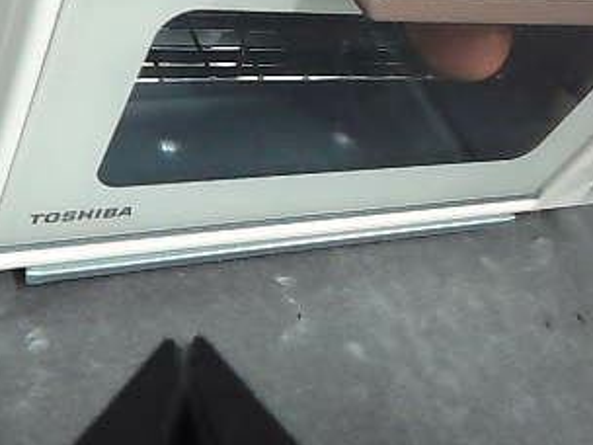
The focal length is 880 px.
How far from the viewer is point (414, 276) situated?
0.46 m

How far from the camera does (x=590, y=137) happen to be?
44.1 centimetres

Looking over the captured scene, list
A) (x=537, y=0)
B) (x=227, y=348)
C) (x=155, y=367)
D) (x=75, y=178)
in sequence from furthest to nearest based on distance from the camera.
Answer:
(x=227, y=348), (x=75, y=178), (x=537, y=0), (x=155, y=367)

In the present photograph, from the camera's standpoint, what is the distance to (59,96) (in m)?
0.26

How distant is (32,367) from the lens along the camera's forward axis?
33.7cm

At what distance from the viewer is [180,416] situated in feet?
0.34

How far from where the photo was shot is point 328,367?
0.40 metres

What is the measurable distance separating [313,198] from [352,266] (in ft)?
0.23

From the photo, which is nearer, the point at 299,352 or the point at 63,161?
the point at 63,161

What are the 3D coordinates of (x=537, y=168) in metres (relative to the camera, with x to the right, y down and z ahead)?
(0.117, -0.027, 0.451)

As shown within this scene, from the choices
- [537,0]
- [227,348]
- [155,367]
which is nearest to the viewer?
[155,367]

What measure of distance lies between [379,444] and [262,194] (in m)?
0.12

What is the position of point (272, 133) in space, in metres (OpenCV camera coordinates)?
(-0.012, -0.045, 0.445)

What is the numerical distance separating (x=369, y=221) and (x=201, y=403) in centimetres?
32.6

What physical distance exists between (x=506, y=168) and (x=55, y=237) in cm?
22.1

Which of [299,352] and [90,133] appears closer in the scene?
[90,133]

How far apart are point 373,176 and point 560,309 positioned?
0.514 ft

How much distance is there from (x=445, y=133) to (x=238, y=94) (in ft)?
0.42

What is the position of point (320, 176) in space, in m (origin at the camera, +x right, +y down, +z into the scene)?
(0.010, -0.019, 0.371)

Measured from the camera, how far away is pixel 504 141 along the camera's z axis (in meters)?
0.42

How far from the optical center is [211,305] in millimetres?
393

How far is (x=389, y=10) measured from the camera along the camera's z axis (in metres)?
0.24

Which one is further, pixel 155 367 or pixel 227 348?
pixel 227 348
